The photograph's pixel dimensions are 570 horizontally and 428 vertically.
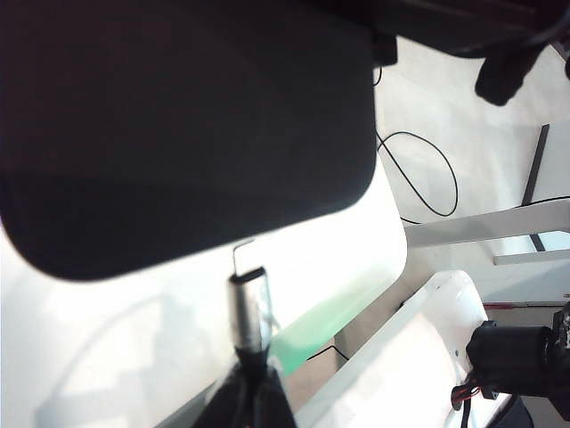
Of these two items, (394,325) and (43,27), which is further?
(394,325)

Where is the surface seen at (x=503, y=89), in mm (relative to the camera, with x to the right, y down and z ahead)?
(71, -42, 136)

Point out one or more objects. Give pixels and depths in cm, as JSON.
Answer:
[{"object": "phone", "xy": [179, 124], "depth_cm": 7.4}]

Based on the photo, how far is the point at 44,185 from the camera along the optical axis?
64 millimetres

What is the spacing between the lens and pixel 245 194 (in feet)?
0.272

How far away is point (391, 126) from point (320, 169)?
1.712m

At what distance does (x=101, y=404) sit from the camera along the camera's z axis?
0.233 meters

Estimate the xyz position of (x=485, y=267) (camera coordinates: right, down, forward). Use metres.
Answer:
(0.875, 0.239, 1.841)

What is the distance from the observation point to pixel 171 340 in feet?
0.878

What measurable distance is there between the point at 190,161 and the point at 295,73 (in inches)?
1.16

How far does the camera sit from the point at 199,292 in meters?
0.287

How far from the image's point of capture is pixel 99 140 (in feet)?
0.220

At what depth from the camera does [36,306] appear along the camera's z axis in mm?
220

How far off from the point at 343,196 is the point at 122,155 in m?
0.050

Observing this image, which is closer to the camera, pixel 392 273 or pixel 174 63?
pixel 174 63

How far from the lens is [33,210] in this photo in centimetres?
6.3

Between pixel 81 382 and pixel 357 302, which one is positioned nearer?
pixel 81 382
